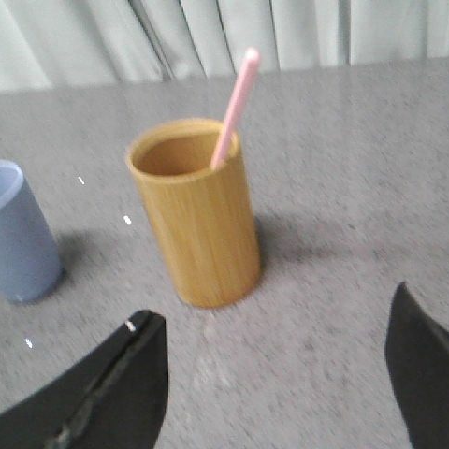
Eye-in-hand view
**Please, the length of the bamboo holder at pixel (197,211)?
A. 8 centimetres B. 15 centimetres C. 58 centimetres D. 30 centimetres**
B. 15 centimetres

**Estimate the true distance between the chopstick at pixel (233,108) and the blue cup at pixel (7,229).
A. 30 centimetres B. 21 centimetres**
B. 21 centimetres

**Could you tell me the width of the bamboo holder at pixel (197,211)?
A. 8 centimetres B. 13 centimetres**
A. 8 centimetres

**Depth-wise, which is further back, the chopstick at pixel (233,108) or the blue cup at pixel (7,229)?
A. the chopstick B. the blue cup**
B. the blue cup

